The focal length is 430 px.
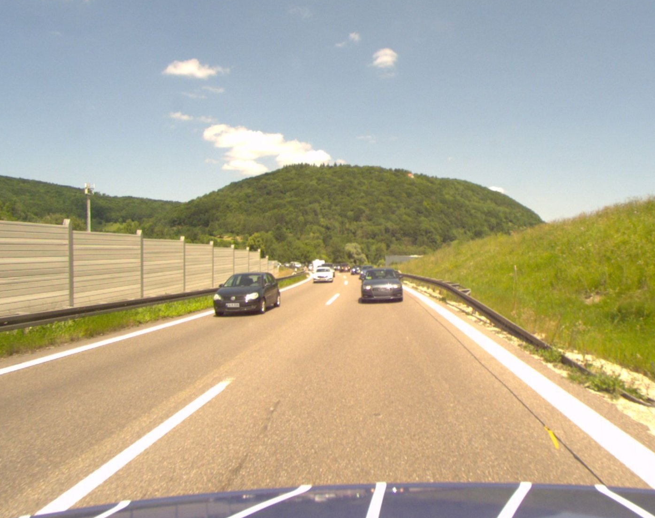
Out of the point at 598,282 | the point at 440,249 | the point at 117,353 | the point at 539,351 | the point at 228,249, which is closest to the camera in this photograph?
the point at 539,351

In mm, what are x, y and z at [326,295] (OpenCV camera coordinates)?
(161, 2042, 23631)

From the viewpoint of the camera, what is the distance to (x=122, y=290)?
16800 mm

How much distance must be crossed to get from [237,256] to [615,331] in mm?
25373

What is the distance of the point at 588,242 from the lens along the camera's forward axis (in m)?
16.4

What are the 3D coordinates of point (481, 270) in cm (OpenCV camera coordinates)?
(1024, 72, 2688)

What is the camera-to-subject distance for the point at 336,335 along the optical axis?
10269 mm

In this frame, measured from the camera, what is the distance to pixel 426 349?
7.93 meters

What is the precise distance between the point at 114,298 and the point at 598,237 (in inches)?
742

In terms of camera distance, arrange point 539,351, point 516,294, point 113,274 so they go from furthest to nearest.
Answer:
point 113,274, point 516,294, point 539,351

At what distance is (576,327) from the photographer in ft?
28.7

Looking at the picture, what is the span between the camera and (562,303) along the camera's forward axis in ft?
38.1

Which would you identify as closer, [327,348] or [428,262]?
[327,348]

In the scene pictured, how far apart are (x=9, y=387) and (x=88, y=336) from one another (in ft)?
12.6

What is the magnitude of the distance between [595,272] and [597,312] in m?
3.66

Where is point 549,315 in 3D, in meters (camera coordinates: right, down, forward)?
(5.72, 1.44, 10.21)

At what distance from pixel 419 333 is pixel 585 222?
17125 millimetres

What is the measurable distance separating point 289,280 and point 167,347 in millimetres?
28283

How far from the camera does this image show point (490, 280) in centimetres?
1970

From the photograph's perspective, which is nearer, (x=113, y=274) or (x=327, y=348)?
(x=327, y=348)

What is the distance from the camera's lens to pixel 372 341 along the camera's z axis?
9169 mm

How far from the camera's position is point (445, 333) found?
31.4 feet
